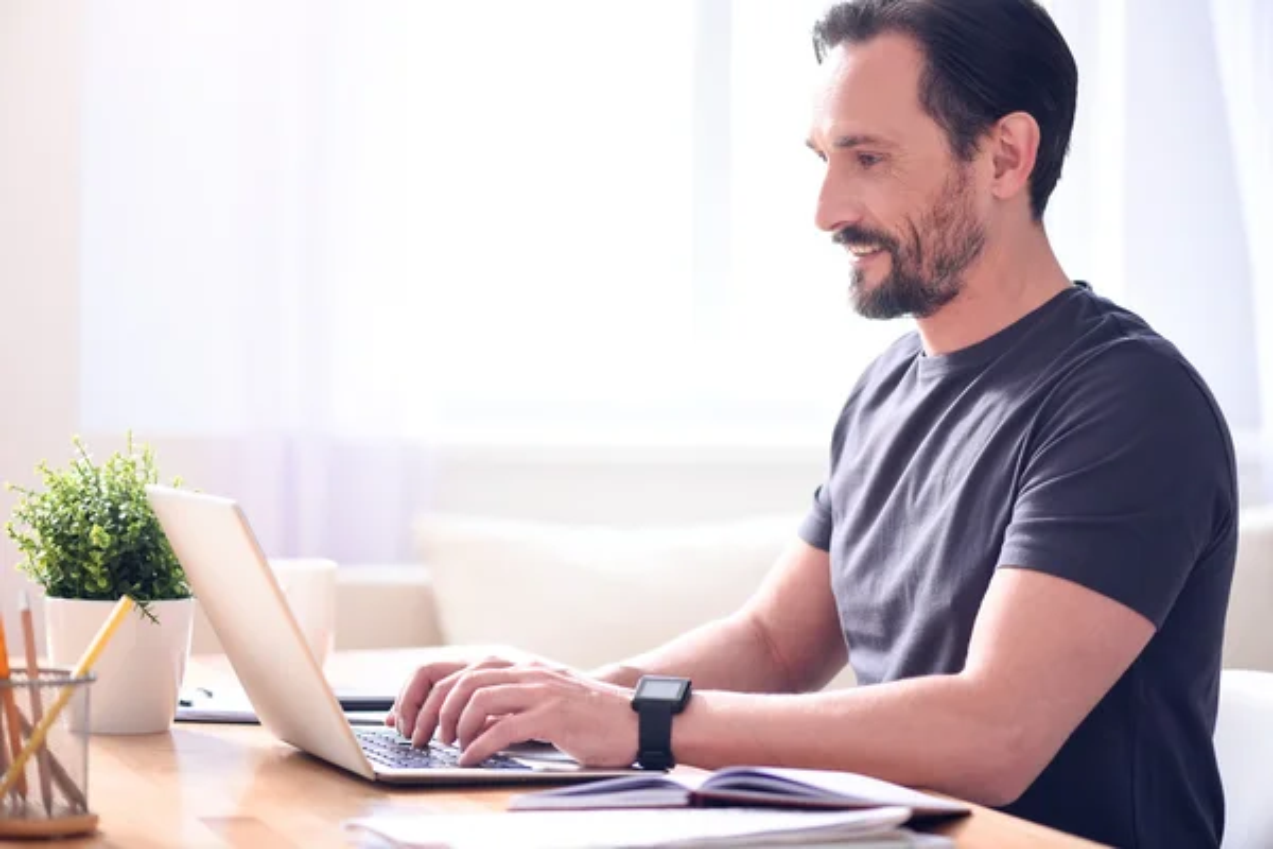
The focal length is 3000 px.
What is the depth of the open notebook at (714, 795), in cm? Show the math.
Edges: (517, 798), (968, 807)
Physical span across the line of sight: about 22.9 cm
Span in pixels = sqrt((968 - 517)^2 + (807 - 798)^2) = 451 px
Distance = focal length * physical span / span in pixels = 3000 * 22.9 / 451 = 152.3 cm
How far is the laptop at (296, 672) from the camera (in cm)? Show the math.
Edges: (149, 486), (573, 779)
Physical span across the line of sight: about 28.5 cm
Span in pixels = sqrt((573 - 149)^2 + (779 - 486)^2) = 515 px
Distance = focal length * physical span / span in pixels = 3000 * 28.5 / 515 = 166.0 cm
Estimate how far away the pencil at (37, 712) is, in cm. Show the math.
Edges: (23, 591), (50, 810)
Physical span across the line of sight: about 10.9 cm
Span in pixels = sqrt((50 - 23)^2 + (810 - 591)^2) = 221 px
Distance = focal length * physical span / span in pixels = 3000 * 10.9 / 221 = 148.0 cm
